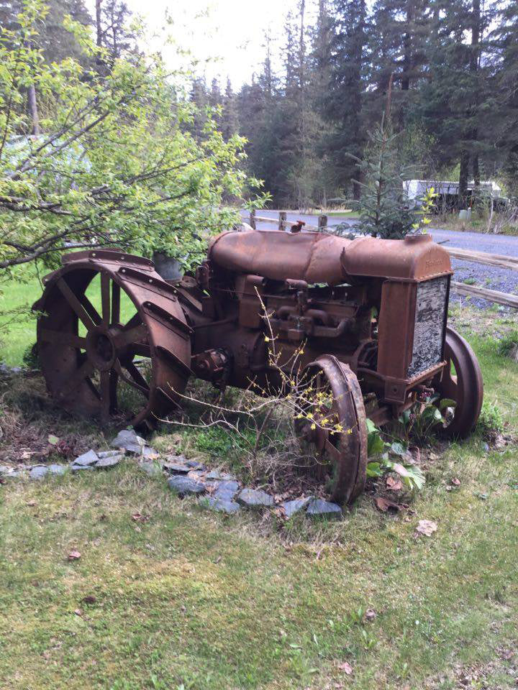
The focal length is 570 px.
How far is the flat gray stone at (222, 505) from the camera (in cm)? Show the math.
Edges: (202, 502), (239, 508)
Physical span ≈ 23.4 cm
Span in pixels = √((239 - 202)² + (508 - 502)²) = 37 px
Distance = focal length × physical span / span in pixels = 570 × 23.4 / 37 = 360.5 cm
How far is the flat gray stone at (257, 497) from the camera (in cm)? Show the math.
Edges: (237, 495), (274, 502)
Physical span ≈ 23.0 cm
Span in pixels = √((274 - 237)² + (502 - 495)²) = 38 px
Distance = focal length × physical span / span in pixels = 570 × 23.0 / 38 = 345.0 cm
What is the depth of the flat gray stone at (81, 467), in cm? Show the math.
Edges: (72, 466), (94, 468)
Physical span ≈ 15.1 cm
Span in pixels = √((94 - 72)² + (468 - 466)²) = 22 px
Distance = focal length × physical span / span in pixels = 570 × 15.1 / 22 = 391.2 cm
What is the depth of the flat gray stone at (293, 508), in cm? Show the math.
Edges: (280, 510), (310, 500)
Physical span ≈ 19.0 cm
Span in pixels = √((310 - 280)² + (510 - 500)²) = 32 px
Distance = focal length × physical span / span in pixels = 570 × 19.0 / 32 = 338.4 cm
